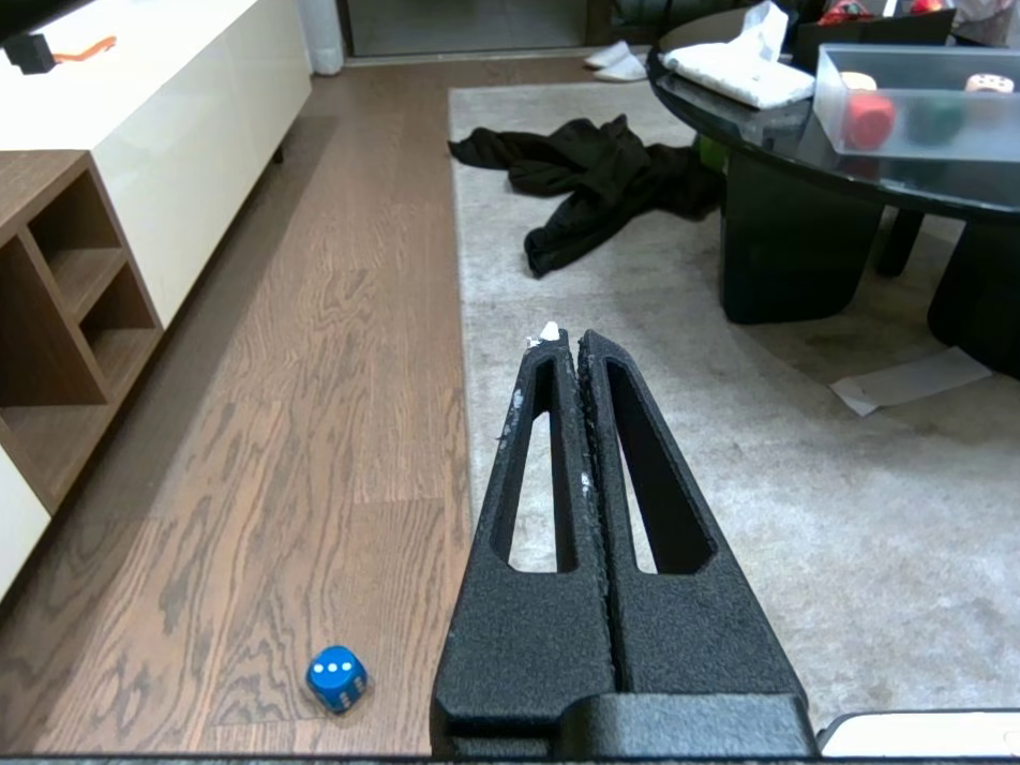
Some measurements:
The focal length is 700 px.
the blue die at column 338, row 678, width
6.7 centimeters

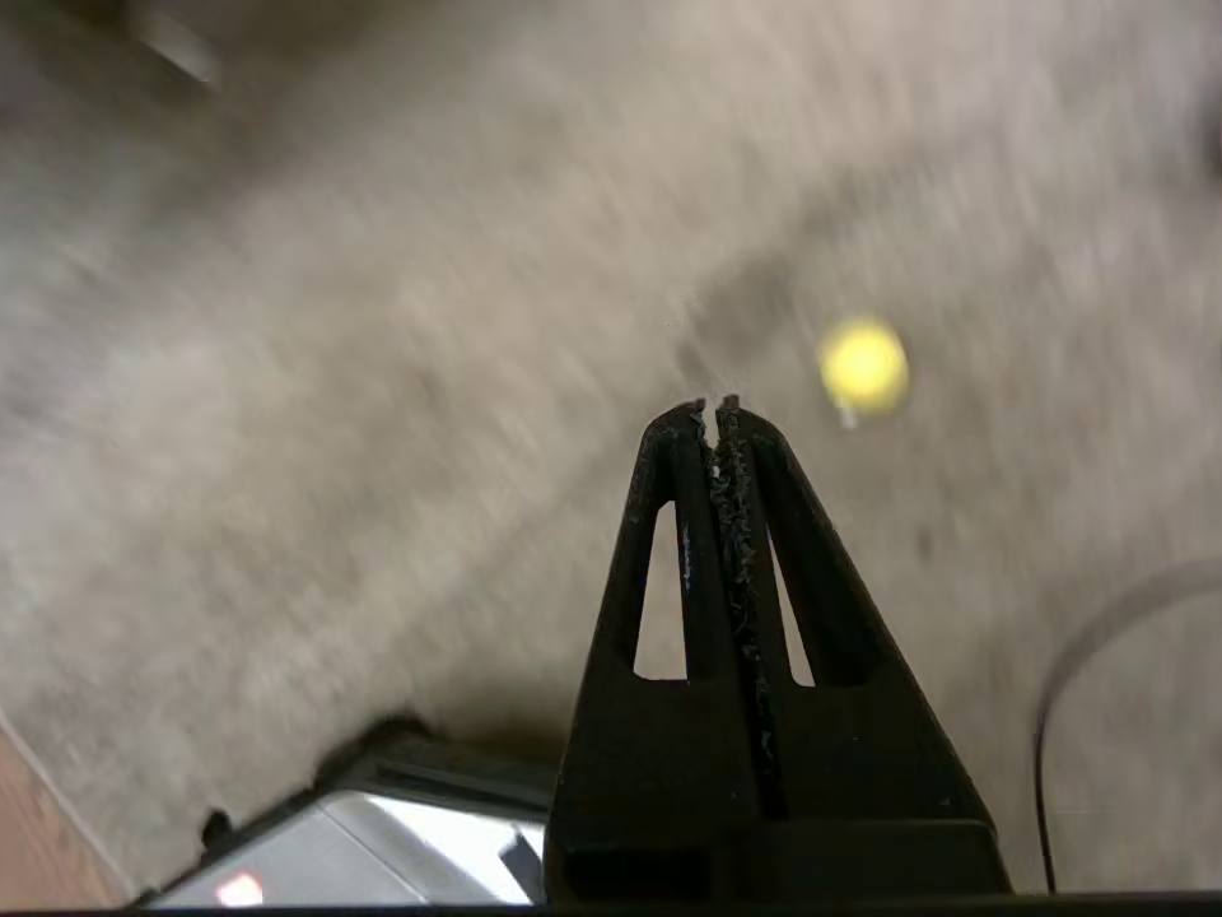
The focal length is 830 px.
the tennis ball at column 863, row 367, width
6.4 centimeters

